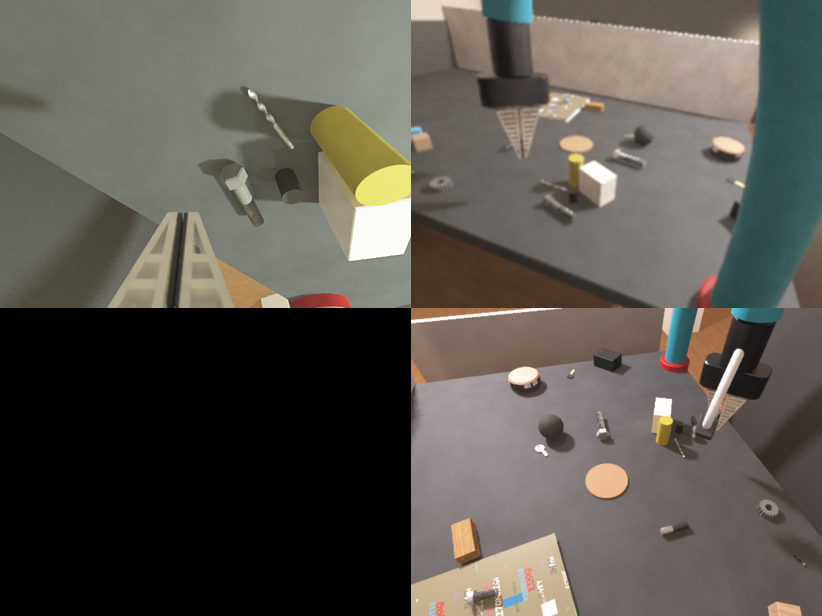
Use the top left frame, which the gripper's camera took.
**Question:** depth from camera for the box at (x=360, y=220)
Use centimetres. Leave out the unit.
**Answer:** 13.7

**Question:** depth from camera for the cap at (x=289, y=186)
Use centimetres. Leave out the unit.
**Answer:** 17.0

**Question:** depth from camera for the cylinder at (x=362, y=157)
Use centimetres. Leave out the unit.
**Answer:** 11.3

